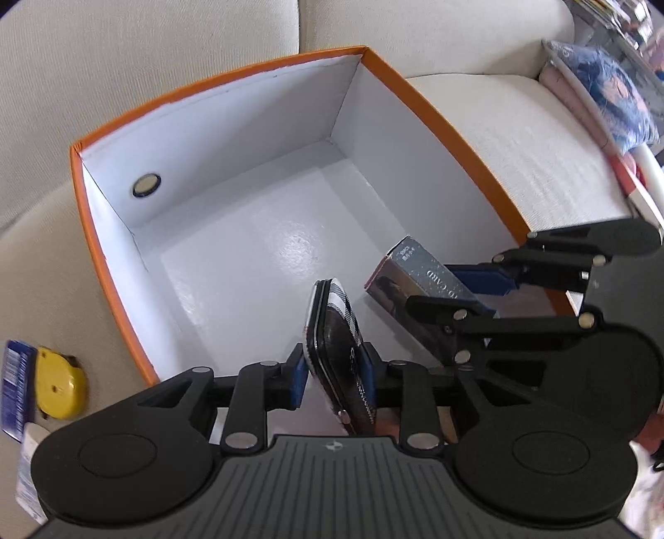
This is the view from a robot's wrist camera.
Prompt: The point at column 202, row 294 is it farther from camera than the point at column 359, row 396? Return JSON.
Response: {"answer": true}

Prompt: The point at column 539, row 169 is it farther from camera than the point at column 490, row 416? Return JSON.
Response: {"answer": true}

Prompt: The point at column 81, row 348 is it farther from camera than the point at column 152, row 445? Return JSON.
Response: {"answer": true}

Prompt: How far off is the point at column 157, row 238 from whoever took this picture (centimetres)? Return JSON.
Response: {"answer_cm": 22.6}

